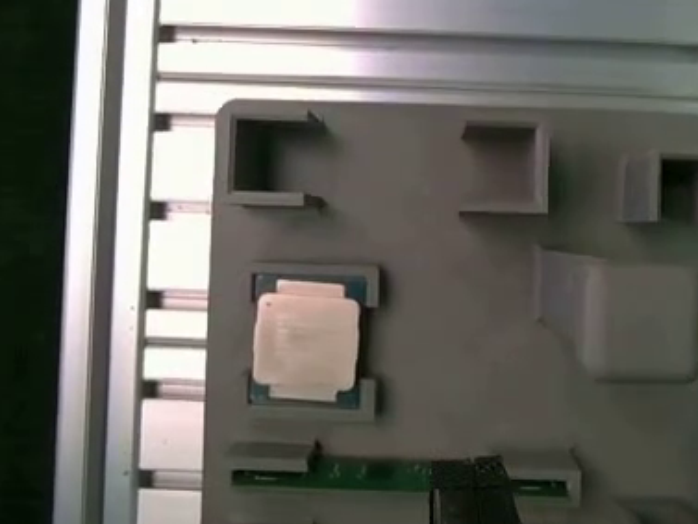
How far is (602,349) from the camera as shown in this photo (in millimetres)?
178

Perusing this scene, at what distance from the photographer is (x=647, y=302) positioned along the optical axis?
17.6 cm

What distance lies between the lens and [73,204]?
1.122 feet

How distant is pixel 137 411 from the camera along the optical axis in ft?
1.139

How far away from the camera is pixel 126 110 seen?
13.32 inches

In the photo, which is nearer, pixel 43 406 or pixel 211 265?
pixel 211 265

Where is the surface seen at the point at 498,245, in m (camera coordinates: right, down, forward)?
(0.066, -0.007, 0.317)

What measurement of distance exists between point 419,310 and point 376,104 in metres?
0.092

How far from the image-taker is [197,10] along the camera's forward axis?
33.3 centimetres

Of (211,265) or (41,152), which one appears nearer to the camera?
(211,265)

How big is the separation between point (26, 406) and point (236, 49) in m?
1.058

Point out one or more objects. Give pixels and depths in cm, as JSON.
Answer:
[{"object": "cpu", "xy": [304, 341], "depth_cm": 31.3}]

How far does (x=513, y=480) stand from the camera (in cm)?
29.8

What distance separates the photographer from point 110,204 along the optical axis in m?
0.343

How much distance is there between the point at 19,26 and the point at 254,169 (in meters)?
1.071

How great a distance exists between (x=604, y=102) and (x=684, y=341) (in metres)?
0.170

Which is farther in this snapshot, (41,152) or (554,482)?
(41,152)

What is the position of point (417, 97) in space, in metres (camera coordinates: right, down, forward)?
(0.031, -0.074, 0.325)
